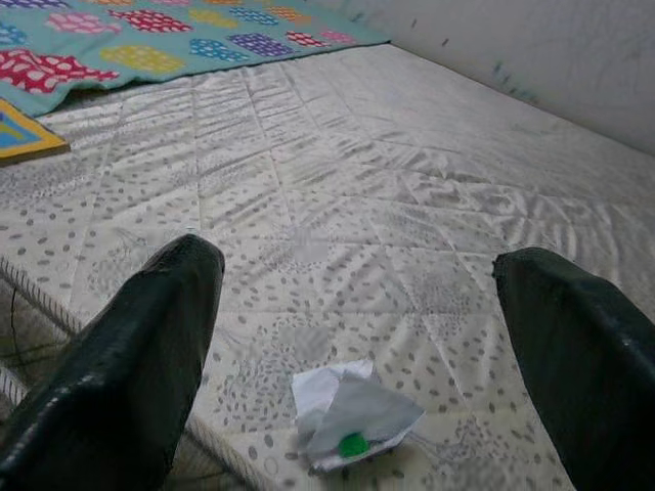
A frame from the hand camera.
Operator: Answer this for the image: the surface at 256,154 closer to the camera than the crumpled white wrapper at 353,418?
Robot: no
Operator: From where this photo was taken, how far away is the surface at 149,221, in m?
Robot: 0.403 m
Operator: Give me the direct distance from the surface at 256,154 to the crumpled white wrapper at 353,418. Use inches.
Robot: 15.4 in
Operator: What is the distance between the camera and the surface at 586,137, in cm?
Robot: 111.1 cm
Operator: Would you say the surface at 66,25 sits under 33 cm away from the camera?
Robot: no
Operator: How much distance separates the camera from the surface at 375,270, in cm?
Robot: 43.5 cm
